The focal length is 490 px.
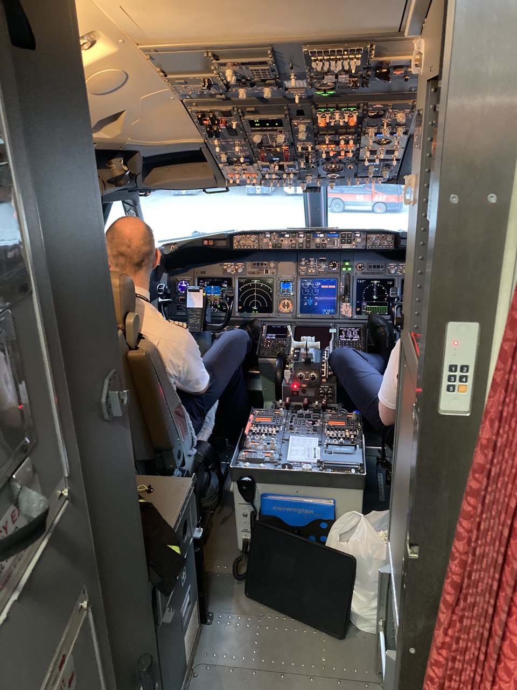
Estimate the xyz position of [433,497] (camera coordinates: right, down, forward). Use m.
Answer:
(0.40, 0.35, 1.13)

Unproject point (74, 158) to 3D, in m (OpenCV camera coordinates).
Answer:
(-0.40, -0.40, 1.06)

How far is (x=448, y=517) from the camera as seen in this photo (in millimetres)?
1144

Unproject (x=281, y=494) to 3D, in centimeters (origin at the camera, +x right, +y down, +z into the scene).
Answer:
(12, 78, 256)

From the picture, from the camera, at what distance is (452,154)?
916mm

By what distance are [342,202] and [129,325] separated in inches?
175

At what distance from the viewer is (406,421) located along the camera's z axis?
57.7 inches

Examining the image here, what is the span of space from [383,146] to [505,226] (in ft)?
7.36

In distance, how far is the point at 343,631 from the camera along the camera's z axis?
2238 mm

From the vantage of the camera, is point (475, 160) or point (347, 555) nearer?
point (475, 160)

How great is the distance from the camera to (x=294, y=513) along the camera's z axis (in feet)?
8.31

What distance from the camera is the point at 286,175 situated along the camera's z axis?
3605 mm

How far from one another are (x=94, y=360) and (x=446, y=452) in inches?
32.8

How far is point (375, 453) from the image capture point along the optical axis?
3.77 metres

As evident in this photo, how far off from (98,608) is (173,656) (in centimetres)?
92

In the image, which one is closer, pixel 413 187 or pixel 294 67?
pixel 413 187

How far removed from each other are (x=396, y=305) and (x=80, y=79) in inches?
137

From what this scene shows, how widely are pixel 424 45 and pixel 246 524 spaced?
2.28 m

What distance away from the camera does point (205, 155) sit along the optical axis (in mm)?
3221

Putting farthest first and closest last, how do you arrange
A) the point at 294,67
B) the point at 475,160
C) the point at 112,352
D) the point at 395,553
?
the point at 294,67 → the point at 395,553 → the point at 112,352 → the point at 475,160

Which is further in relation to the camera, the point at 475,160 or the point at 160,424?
the point at 160,424

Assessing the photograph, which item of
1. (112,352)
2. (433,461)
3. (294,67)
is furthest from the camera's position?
(294,67)

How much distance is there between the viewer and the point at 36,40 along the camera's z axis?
895mm
